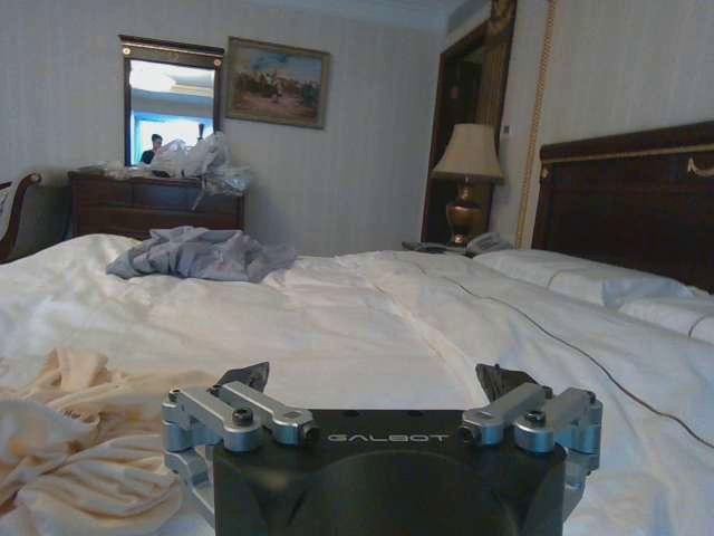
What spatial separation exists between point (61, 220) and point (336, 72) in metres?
2.446

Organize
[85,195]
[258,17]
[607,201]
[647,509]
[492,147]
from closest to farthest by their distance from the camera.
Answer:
[647,509] < [607,201] < [492,147] < [85,195] < [258,17]

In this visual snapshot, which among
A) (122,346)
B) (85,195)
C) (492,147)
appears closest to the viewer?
(122,346)

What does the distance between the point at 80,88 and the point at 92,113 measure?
0.610 ft

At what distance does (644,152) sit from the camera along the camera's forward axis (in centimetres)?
160.1

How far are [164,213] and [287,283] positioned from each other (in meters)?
2.174

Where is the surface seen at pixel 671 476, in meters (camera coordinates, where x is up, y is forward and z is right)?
(-0.196, 0.414, 0.305)

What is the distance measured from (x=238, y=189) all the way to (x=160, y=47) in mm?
1282

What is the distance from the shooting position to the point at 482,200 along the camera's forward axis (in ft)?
9.046

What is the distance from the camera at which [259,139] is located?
11.848ft

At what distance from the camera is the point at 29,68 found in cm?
319.8

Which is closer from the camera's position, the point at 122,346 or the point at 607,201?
the point at 122,346

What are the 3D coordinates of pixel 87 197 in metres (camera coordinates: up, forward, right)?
(0.511, 2.987, -1.819)

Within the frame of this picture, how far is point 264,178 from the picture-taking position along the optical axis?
3677 millimetres

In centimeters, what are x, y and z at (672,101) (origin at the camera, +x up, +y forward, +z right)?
(61.9, 157.4, 116.5)

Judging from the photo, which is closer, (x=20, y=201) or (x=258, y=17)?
(x=20, y=201)

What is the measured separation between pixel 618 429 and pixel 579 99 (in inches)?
78.62

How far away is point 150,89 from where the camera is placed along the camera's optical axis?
334.5 cm

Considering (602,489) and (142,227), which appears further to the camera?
(142,227)

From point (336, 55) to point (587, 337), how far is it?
3491mm

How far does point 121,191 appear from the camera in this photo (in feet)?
9.914

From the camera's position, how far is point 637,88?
67.94 inches

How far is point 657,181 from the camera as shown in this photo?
155.6 cm
